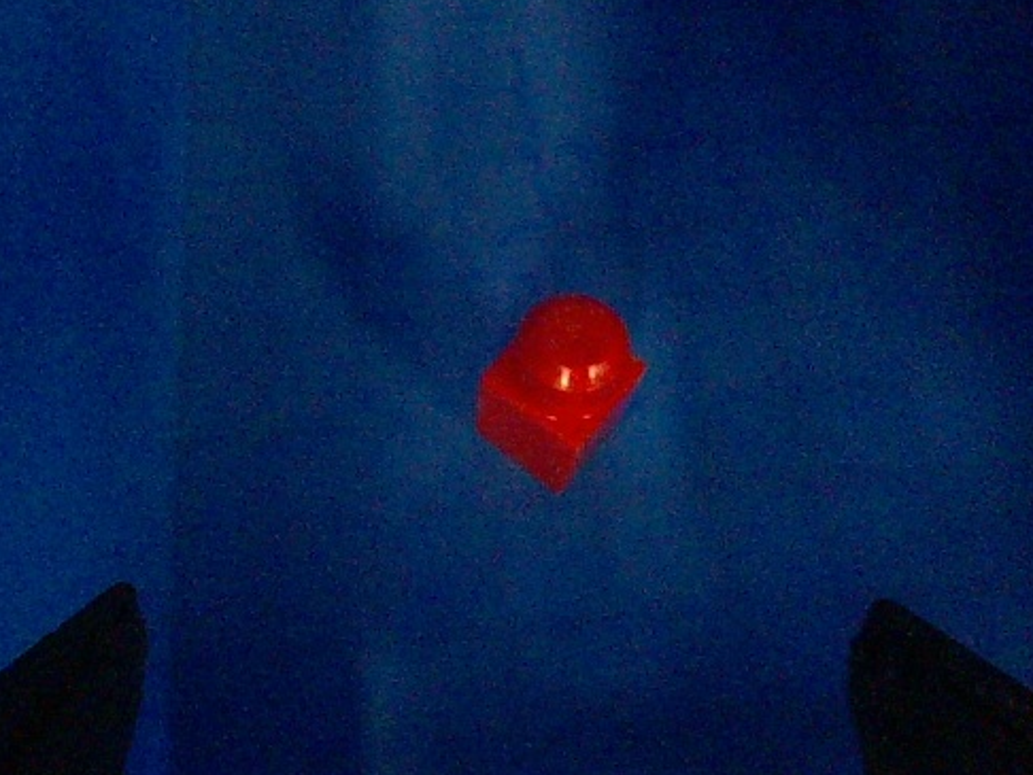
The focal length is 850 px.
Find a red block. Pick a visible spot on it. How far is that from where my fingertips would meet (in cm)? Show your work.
Where the fingertips would meet: at (495, 616), depth ≈ 10.1 cm
Red block: at (553, 395), depth ≈ 21.6 cm
Forward = object depth − fingertip depth = 21.6 − 10.1 = 11.5 cm
Right of the fingertips ≈ 2.5 cm
Down from the fingertips ≈ -3.0 cm
Total distance = √(forward² + right² + down²) = √(11.5² + 2.5² + (-3.0)²) = 12.1 cm
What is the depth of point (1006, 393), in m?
0.266
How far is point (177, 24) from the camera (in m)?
0.314
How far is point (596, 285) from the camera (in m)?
0.282
